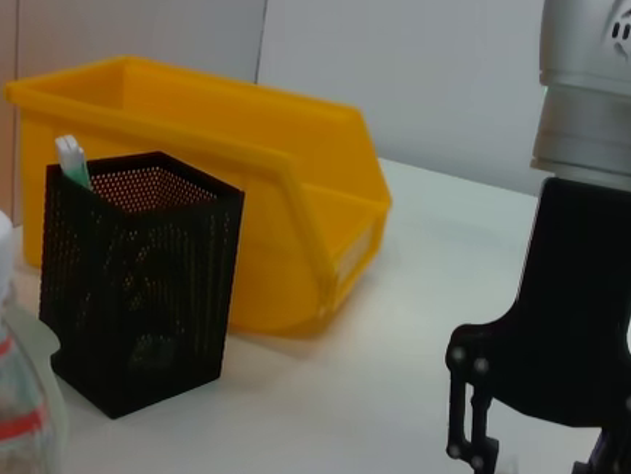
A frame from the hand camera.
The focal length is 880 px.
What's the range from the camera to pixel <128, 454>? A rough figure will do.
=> 16 inches.
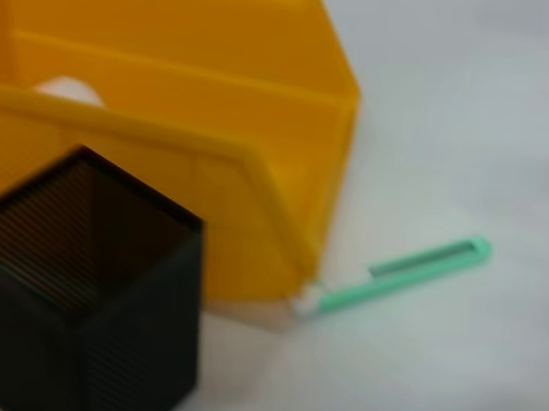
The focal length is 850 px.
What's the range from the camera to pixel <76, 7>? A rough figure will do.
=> 19 inches.
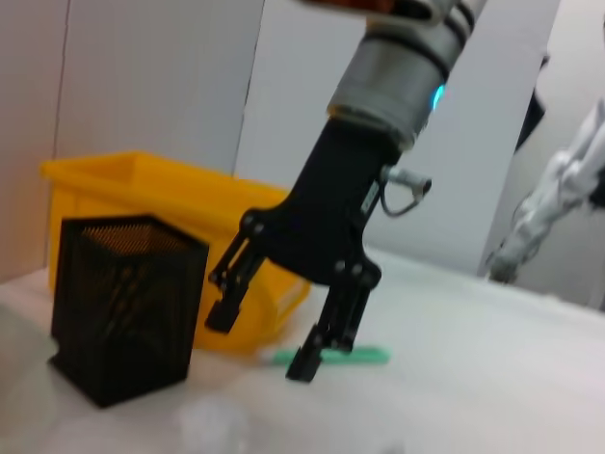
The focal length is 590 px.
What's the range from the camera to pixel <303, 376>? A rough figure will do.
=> 14 inches.
